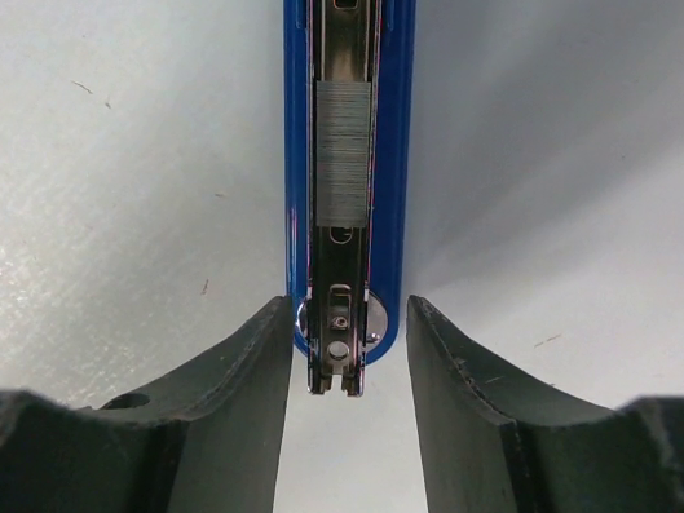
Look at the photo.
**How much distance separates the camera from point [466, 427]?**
7.1 centimeters

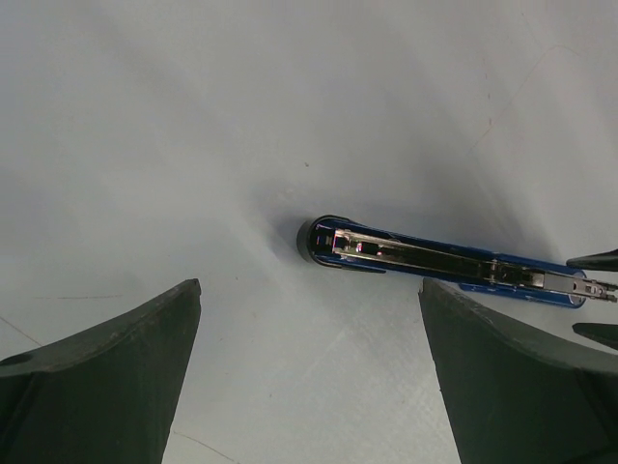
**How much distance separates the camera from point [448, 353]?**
11.9 centimeters

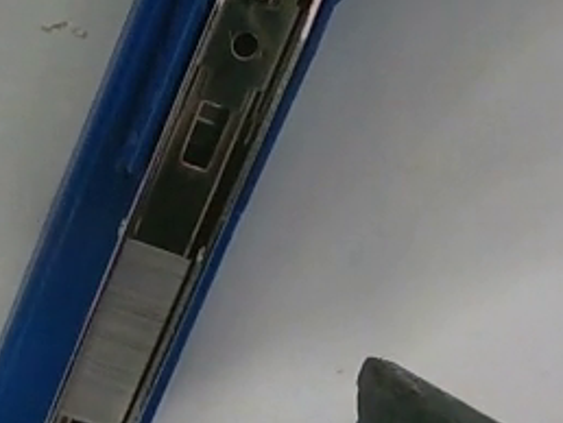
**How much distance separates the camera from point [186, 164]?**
15.3 centimeters

